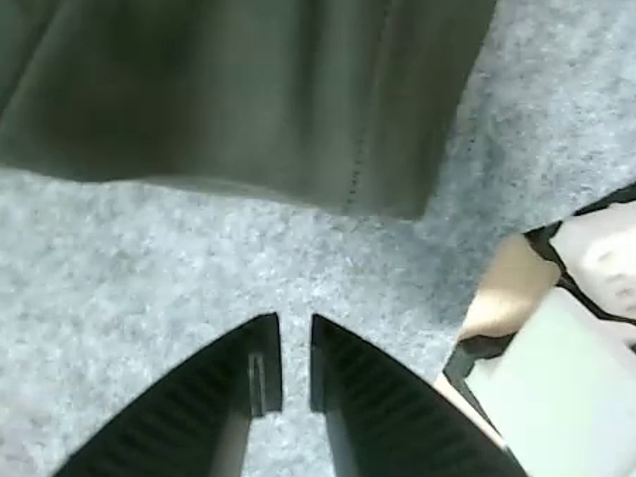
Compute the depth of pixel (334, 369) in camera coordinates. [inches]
4.6 inches
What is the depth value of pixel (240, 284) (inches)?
6.7 inches
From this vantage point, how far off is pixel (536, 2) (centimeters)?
15.4 centimeters
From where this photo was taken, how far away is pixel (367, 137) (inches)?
6.3 inches
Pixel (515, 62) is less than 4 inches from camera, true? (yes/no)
No
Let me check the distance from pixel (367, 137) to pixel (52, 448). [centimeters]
12.3 centimeters
